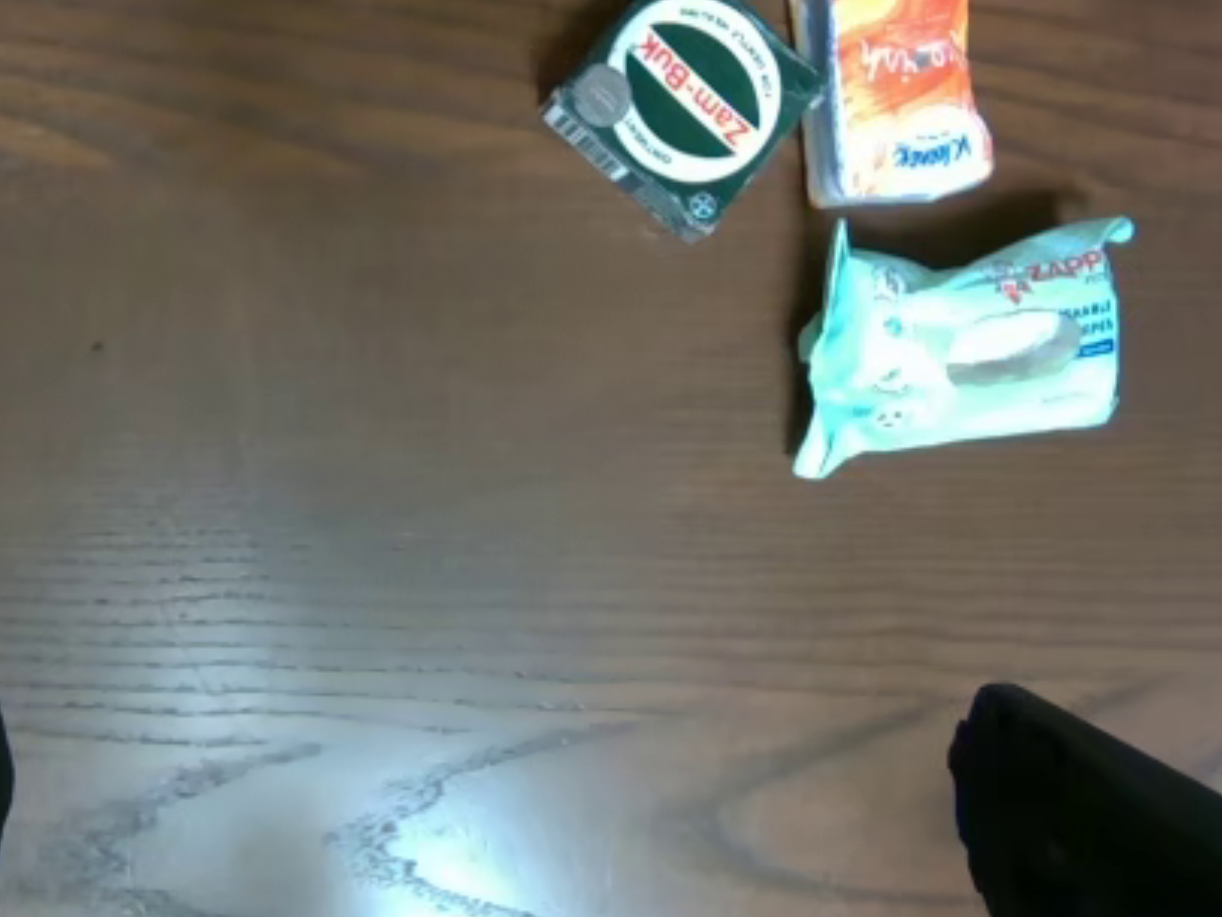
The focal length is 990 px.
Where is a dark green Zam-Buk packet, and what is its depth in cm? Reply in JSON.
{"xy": [691, 92], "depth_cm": 29.7}
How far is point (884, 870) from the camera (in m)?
0.350
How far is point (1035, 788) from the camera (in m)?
0.080
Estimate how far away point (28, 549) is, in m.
0.298
